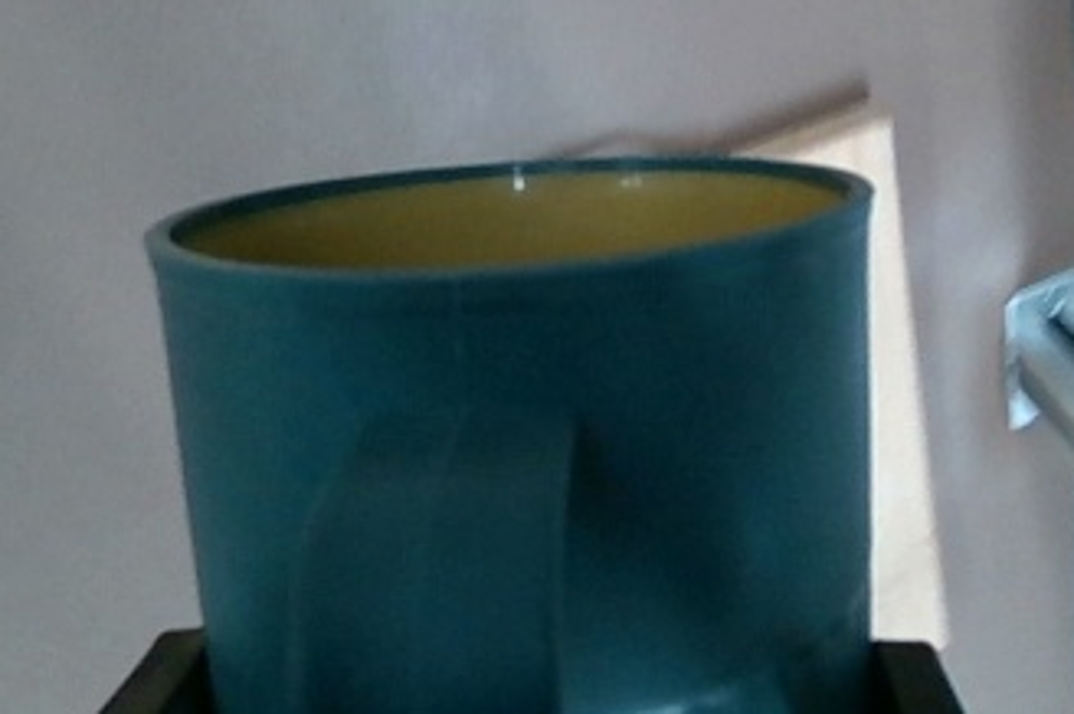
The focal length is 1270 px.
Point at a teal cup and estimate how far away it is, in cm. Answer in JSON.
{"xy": [525, 427], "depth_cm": 10.7}
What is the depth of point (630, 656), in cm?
11.5
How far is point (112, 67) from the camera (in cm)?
37.3
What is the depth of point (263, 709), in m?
0.122
